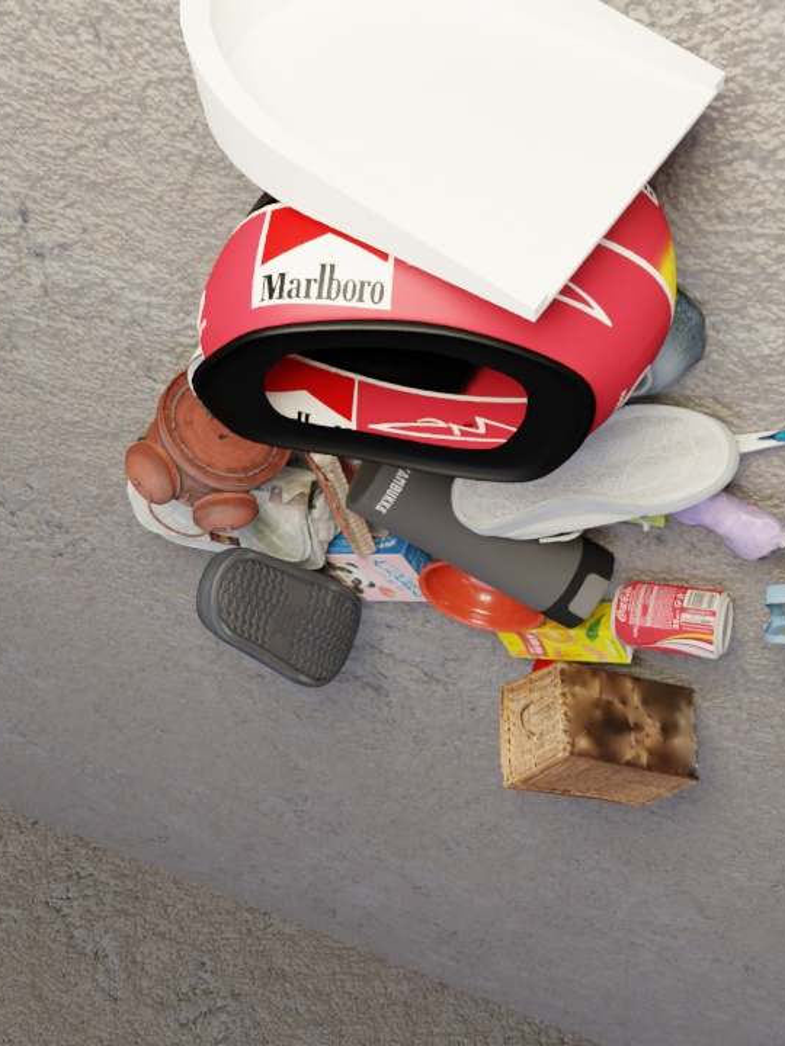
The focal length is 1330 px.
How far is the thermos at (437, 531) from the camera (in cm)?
119.6
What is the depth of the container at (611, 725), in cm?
141.3
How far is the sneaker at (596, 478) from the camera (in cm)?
108.2
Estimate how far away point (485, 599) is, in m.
1.290
